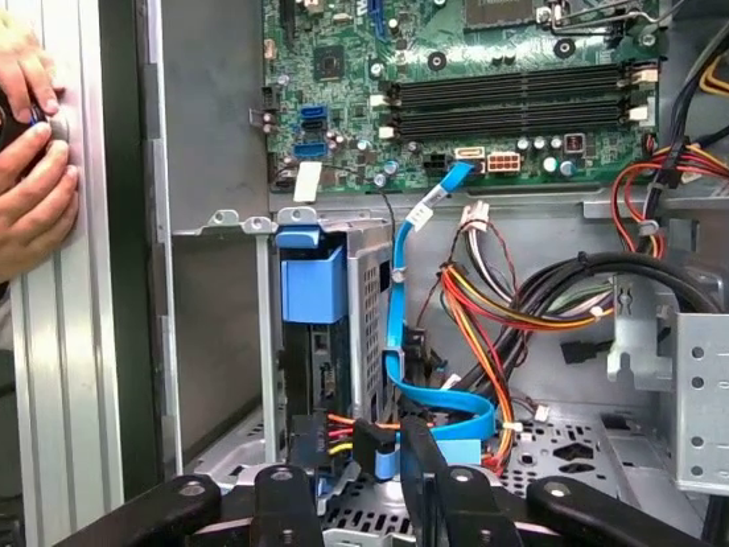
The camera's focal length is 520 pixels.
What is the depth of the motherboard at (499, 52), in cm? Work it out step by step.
True size ≈ 24.4 cm
Edges: (264, 52), (660, 52)
Apparent size = 660 - 264 = 396 px
Distance = focal length × true size / apparent size = 520 × 24.4 / 396 = 32.0 cm
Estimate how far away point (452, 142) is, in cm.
33.1
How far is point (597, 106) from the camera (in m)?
0.301
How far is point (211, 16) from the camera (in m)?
0.309
